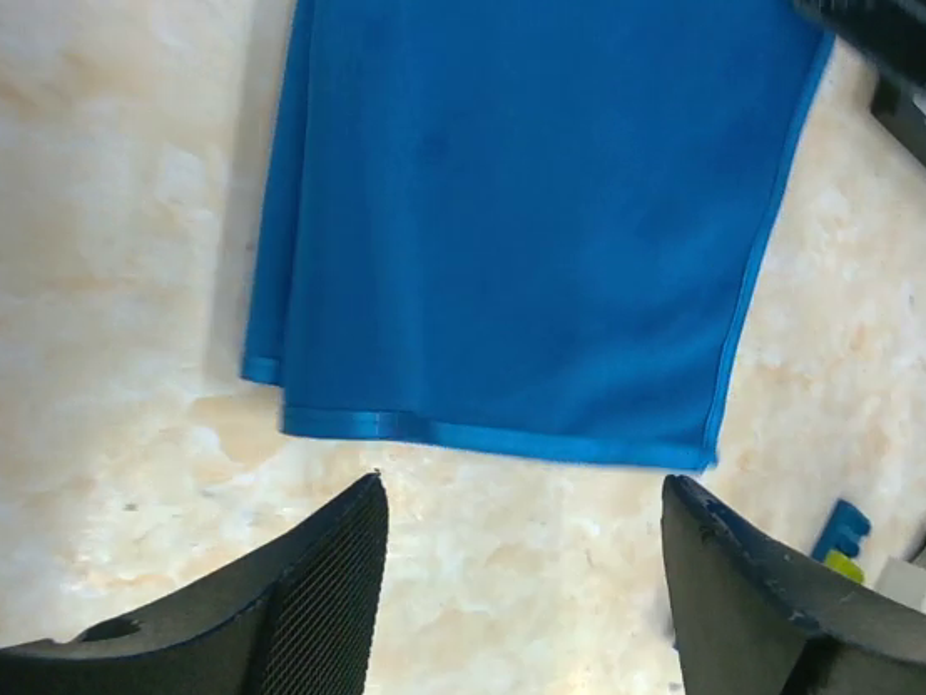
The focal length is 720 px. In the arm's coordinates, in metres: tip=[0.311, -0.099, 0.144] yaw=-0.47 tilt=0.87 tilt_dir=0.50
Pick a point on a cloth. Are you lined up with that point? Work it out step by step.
Cloth: at (535, 149)
Where the gripper would land, going straight down: (331, 403)
Error right in the image ≈ 0.083 m
Error up in the image ≈ 0.090 m
Image right, in the arm's axes = (cos(yaw), sin(yaw)) = (cos(-0.47), sin(-0.47)) = (0.892, -0.453)
Image up, in the arm's axes = (-sin(yaw), cos(yaw)) = (0.453, 0.892)
Move = error right × image right + error up × image up = 0.083 × (0.892, -0.453) + 0.090 × (0.453, 0.892) = (0.115, 0.043) m
New position = tip + move = (0.311, -0.099) + (0.115, 0.043) = (0.426, -0.056) m
Length of the move = √(0.115² + 0.043²) = 0.123 m
Lined up (within 0.02 m)? 0.123 ≥ 0.02, so no
